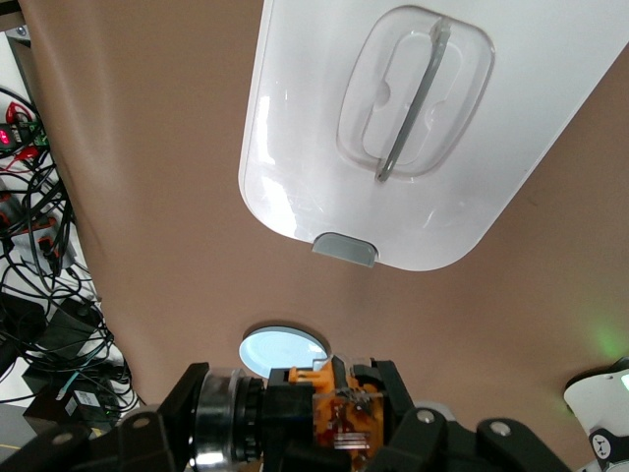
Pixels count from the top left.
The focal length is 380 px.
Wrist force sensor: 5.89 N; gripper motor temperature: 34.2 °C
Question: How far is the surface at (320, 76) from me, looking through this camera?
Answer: 280mm.

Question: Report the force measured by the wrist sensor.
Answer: The wrist force sensor reads 5.89 N.

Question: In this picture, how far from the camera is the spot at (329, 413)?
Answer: 129mm.

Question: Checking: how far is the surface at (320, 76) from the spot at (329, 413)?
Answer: 234mm.

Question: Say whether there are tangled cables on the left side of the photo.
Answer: Yes, there is a tangle of cables on the left side.

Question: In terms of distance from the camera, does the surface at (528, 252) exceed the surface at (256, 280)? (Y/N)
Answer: N.

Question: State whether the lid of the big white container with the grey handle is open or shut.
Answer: The lid is shut.

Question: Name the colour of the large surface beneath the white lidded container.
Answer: Brown

